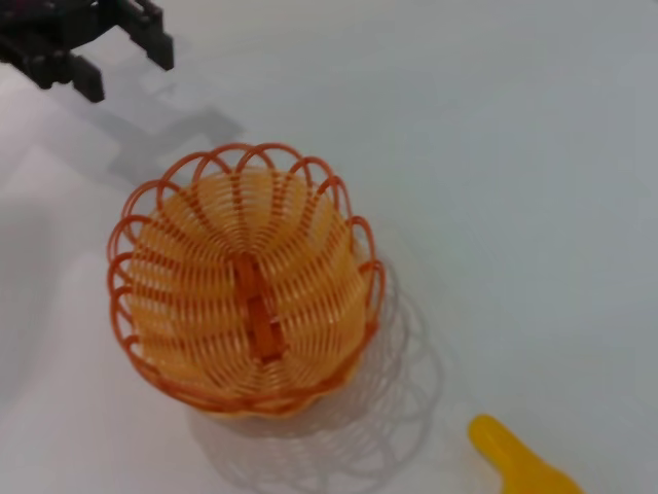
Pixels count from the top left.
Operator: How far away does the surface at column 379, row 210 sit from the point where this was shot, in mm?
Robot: 366 millimetres
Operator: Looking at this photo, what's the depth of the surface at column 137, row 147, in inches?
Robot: 18.3 inches
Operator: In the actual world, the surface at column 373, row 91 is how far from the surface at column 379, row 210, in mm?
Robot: 139 millimetres
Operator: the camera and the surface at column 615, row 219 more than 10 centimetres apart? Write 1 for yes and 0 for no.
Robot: 1
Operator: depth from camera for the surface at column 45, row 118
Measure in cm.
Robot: 52.4 centimetres
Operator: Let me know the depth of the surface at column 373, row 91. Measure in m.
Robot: 0.467 metres
